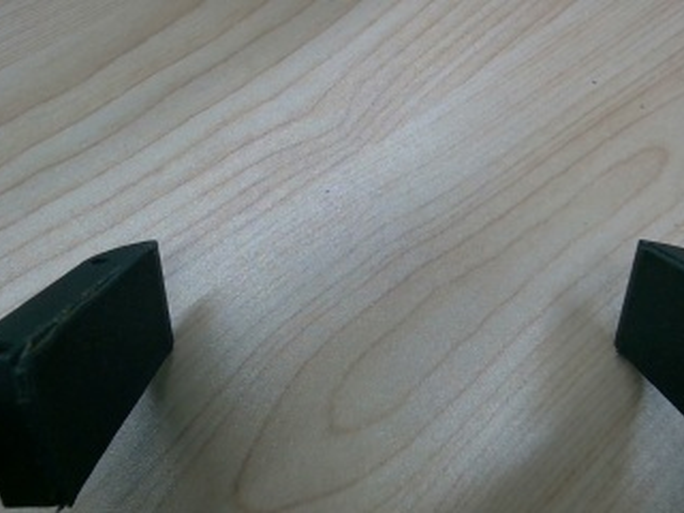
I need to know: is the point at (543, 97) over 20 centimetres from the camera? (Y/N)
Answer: N
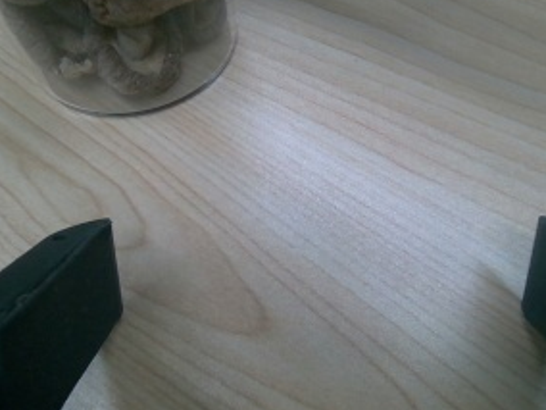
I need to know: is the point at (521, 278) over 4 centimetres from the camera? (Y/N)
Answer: Y
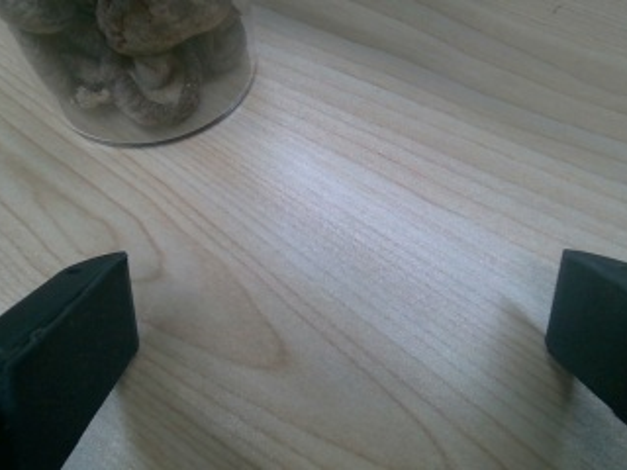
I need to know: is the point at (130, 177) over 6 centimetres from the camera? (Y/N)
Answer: Y
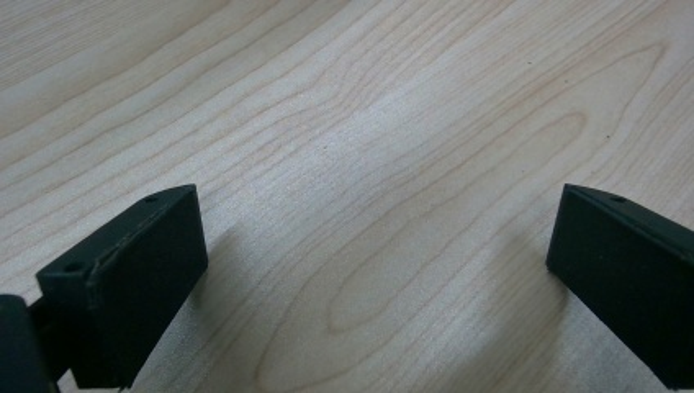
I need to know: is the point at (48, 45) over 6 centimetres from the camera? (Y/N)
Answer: Y
